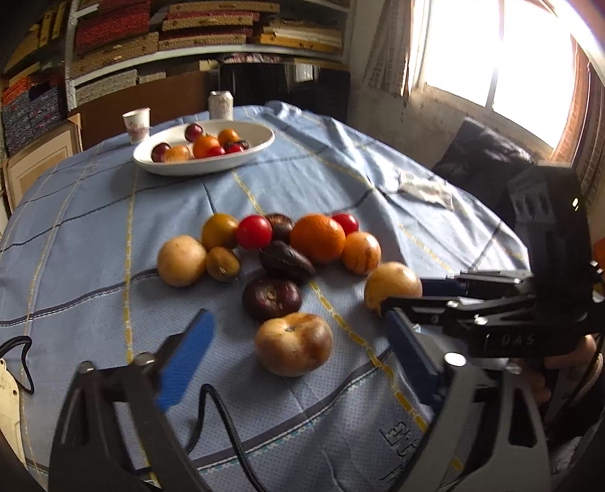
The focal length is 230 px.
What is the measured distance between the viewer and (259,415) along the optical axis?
105 millimetres

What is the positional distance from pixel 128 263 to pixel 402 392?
0.824ft

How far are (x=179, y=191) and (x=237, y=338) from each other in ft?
0.74

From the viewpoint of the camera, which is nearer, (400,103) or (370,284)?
(370,284)

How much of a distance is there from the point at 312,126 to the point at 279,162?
0.27 meters

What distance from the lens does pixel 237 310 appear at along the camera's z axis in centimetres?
16.6

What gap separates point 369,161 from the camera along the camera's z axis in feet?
1.35

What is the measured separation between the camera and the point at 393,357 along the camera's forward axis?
5.02 inches

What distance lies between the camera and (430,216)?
0.30 m

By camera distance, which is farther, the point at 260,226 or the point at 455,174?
the point at 455,174

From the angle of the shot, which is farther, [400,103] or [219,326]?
[400,103]

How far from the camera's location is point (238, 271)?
18.2 centimetres

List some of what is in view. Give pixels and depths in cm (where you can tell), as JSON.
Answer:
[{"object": "paper cup", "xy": [137, 123], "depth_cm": 39.7}, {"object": "white oval bowl", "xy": [256, 148]}, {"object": "black cable", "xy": [232, 434]}, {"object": "round tan fruit", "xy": [391, 286], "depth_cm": 15.4}, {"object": "blue cloth", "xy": [95, 235]}, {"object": "flattened brownish fruit", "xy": [293, 343], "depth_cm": 11.8}]

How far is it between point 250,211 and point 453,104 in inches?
61.18

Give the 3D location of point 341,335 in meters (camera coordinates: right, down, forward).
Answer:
(0.029, 0.060, 0.154)

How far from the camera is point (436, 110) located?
1089mm

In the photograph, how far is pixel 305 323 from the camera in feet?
0.42

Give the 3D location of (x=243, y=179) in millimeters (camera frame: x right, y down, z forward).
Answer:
(-79, -99, 314)
